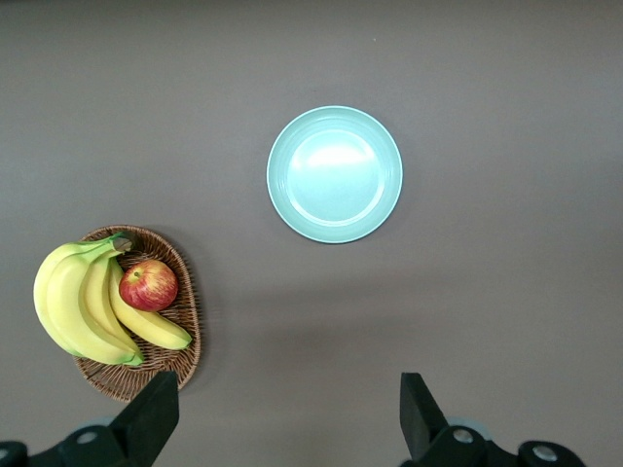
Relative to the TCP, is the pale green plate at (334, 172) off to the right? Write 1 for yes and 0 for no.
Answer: 1
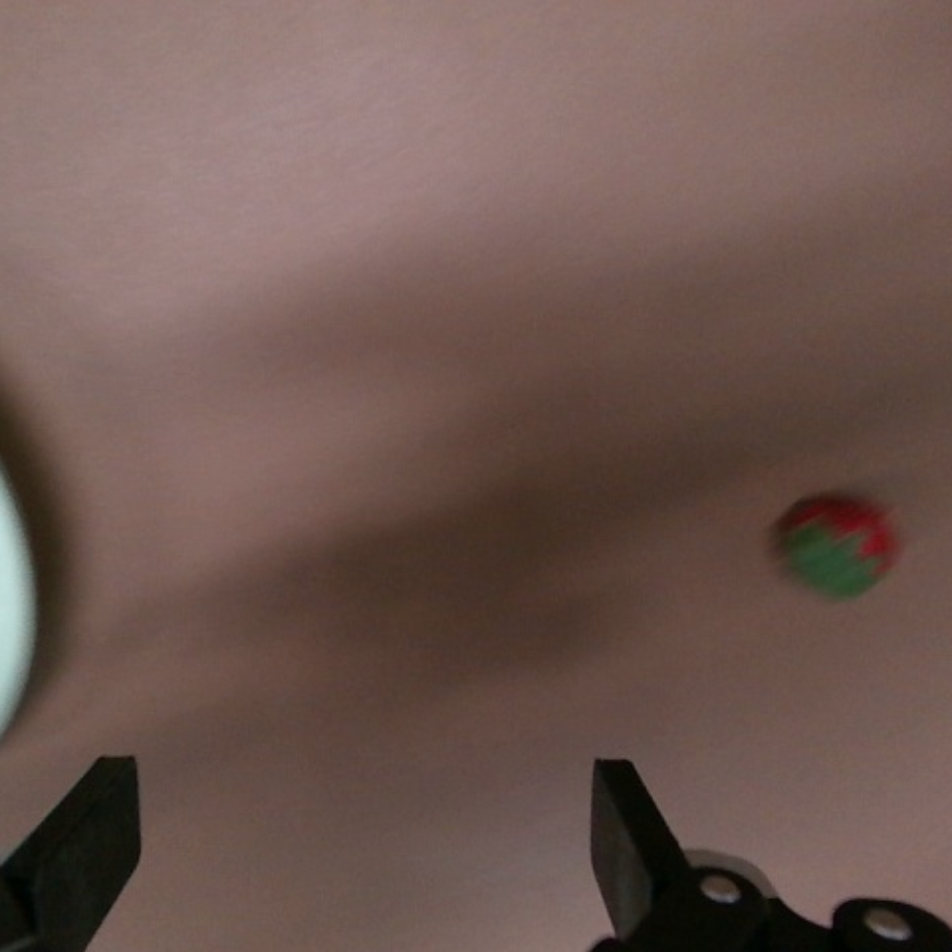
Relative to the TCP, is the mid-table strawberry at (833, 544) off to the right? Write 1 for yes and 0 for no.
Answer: 1
